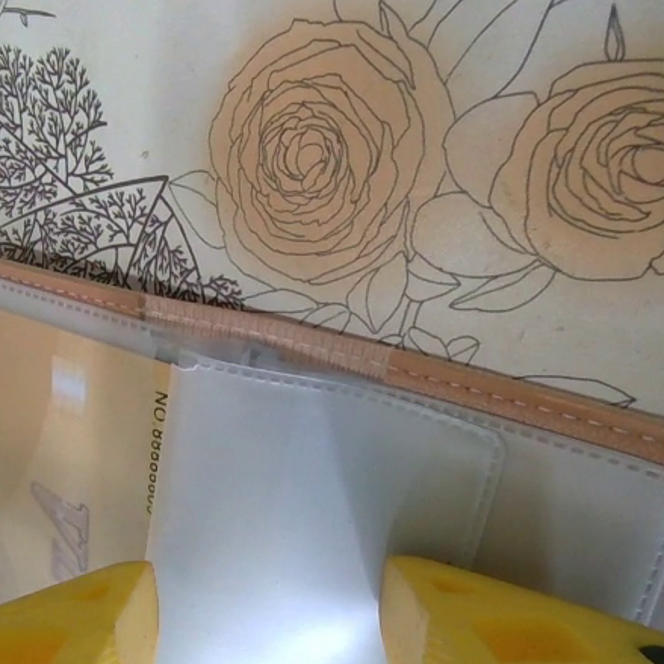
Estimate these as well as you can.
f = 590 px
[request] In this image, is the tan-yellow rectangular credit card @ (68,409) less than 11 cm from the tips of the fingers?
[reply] Yes
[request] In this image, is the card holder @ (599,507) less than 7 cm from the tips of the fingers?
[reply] Yes
